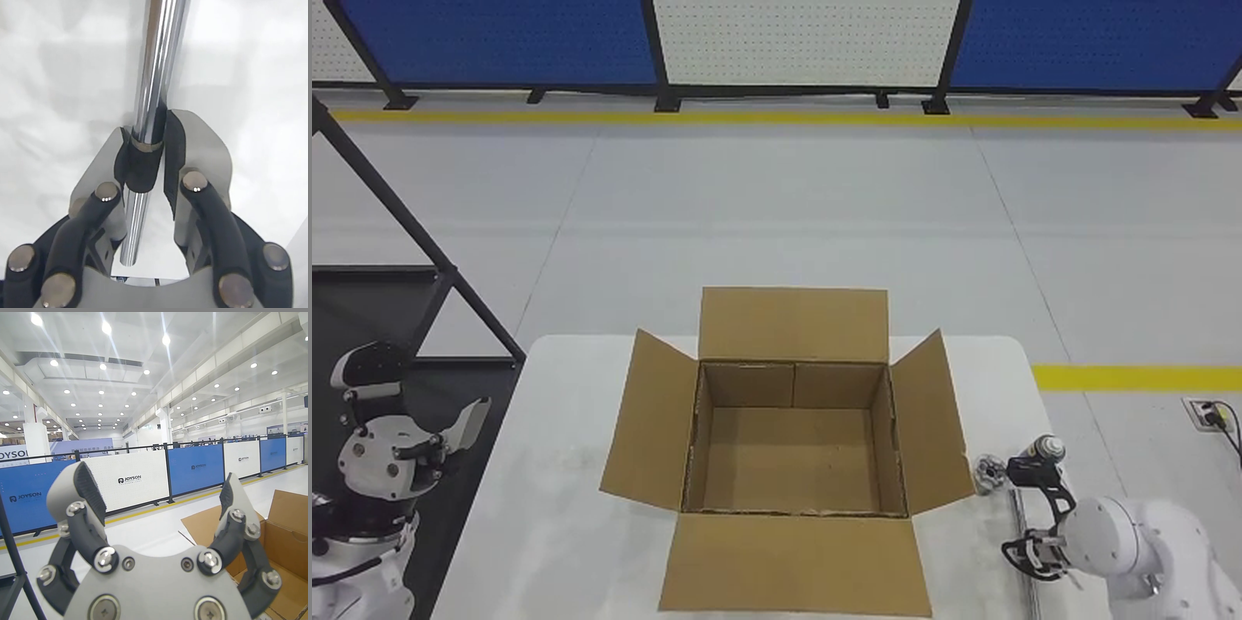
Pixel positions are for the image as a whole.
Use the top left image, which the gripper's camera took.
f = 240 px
closer to camera: pixel (130, 150) or the slim polished chrome rod seen at (171, 4)?
the slim polished chrome rod seen at (171, 4)
closer to camera: pixel (135, 293) or pixel (12, 33)?
pixel (135, 293)
closer to camera: pixel (66, 8) or pixel (115, 129)?
pixel (66, 8)
What's the depth of pixel (194, 221) in this frame? Roughly is fine.
approx. 83 mm
Measure the straight-line distance from the slim polished chrome rod seen at (171, 4) to pixel (66, 8). Roughly is fine.
approx. 42 mm
